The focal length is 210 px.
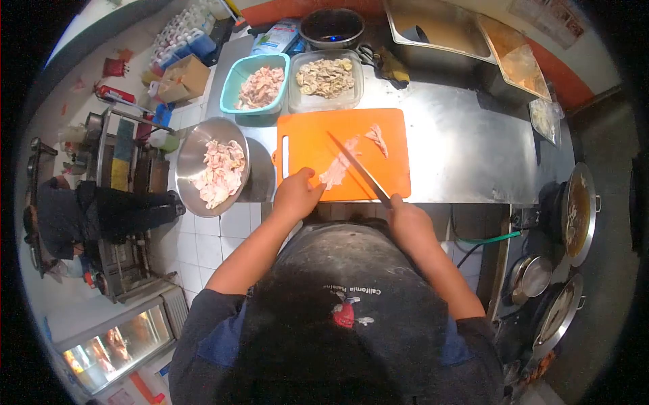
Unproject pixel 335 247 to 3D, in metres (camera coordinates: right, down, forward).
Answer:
(0.008, 0.076, 0.356)

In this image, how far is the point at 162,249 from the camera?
1.512 meters

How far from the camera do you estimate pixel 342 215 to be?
1.348 metres

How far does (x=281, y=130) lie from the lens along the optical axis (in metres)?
0.537

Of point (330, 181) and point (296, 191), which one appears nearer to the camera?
point (296, 191)

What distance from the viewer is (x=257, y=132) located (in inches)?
22.67

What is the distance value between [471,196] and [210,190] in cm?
72.8

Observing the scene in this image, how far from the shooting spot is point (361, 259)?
31.6 centimetres

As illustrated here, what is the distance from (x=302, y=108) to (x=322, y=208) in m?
0.853

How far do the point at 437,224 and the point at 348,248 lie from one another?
1125mm

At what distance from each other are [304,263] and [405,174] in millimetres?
344

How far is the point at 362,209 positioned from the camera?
4.346 ft

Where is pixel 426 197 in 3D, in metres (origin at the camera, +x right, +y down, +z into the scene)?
(0.249, -0.016, 0.498)

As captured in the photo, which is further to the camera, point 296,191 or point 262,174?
point 262,174

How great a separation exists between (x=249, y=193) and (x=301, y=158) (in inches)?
7.46

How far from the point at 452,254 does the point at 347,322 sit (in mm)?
1347

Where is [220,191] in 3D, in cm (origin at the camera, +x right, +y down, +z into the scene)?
(-30.8, -3.3, 52.2)

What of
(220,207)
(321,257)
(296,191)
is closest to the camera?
(321,257)

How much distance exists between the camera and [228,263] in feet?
1.176

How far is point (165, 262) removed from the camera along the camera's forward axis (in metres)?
1.522

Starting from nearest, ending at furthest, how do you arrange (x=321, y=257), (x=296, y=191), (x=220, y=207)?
(x=321, y=257) → (x=296, y=191) → (x=220, y=207)

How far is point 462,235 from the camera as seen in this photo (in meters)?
1.242

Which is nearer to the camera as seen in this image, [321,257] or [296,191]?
[321,257]
